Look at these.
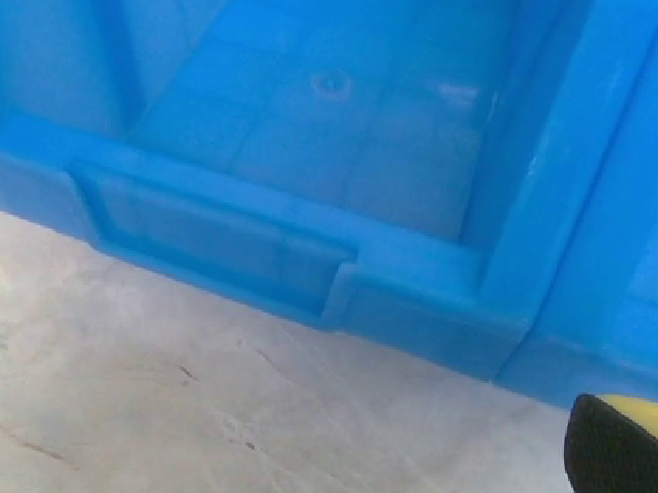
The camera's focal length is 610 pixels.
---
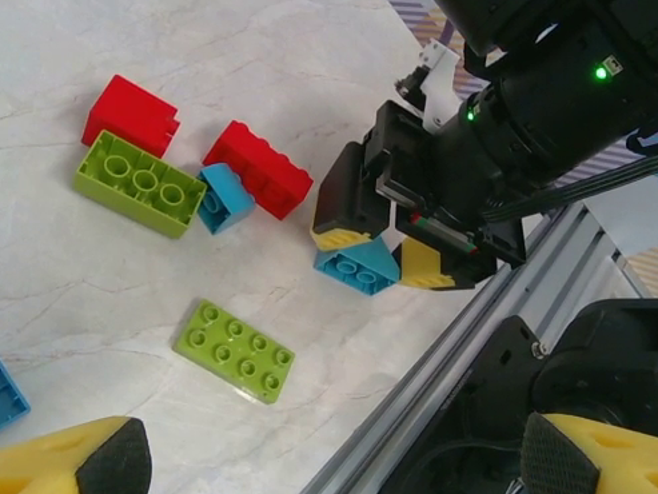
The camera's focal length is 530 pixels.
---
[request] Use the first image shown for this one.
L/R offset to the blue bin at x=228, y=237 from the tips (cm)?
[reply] Left by 0.9 centimetres.
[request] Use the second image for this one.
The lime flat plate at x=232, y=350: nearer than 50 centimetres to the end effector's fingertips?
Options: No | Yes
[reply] Yes
